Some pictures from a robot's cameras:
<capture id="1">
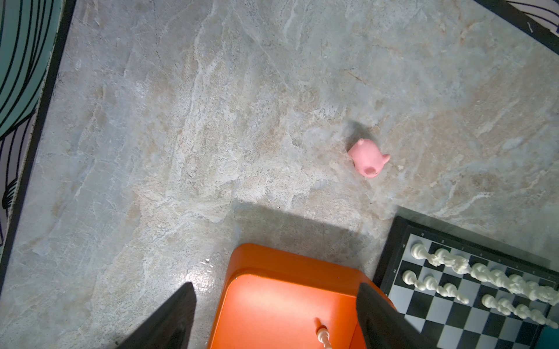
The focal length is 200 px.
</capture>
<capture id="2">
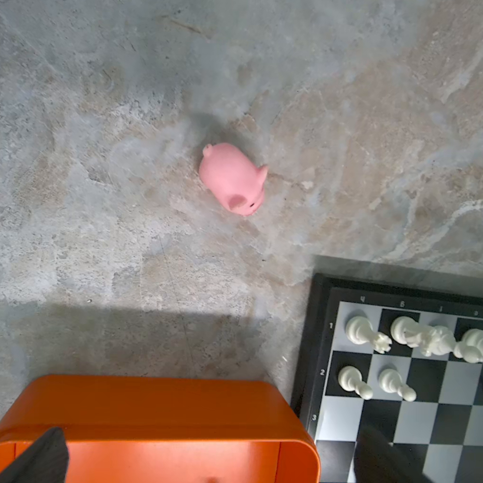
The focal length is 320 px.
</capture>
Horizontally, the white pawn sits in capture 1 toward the right.
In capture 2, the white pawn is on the right.
